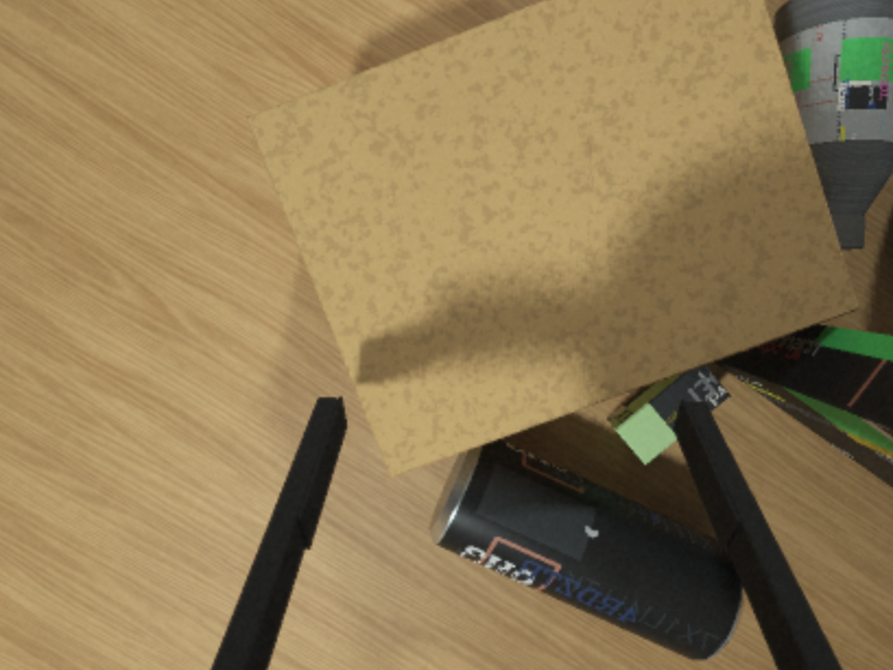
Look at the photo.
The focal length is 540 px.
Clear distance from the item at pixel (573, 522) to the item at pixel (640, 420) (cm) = 2
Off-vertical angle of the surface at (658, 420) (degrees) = 90
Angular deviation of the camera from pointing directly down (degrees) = 8
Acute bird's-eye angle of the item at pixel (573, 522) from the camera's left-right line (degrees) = 25
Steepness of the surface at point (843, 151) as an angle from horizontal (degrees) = 18
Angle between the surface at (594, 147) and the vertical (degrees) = 90
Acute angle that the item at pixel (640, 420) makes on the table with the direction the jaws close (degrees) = 42
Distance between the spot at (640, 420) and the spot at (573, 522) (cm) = 6
